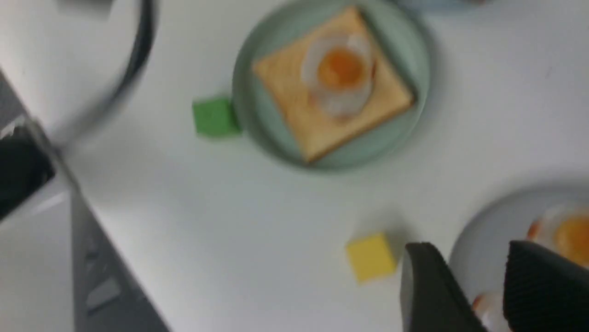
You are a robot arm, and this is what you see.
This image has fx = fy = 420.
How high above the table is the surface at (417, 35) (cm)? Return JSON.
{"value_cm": 1.9}

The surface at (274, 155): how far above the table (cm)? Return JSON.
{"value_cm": 1.5}

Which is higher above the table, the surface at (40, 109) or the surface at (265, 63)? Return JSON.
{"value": "surface at (265, 63)"}

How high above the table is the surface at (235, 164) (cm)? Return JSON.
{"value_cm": 0.0}

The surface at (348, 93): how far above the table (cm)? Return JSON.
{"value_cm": 2.5}

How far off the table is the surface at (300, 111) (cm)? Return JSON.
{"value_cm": 2.0}

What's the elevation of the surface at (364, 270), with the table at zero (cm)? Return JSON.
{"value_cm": 3.5}

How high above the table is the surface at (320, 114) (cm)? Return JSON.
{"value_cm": 2.0}

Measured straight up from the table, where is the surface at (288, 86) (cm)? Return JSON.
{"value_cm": 2.1}

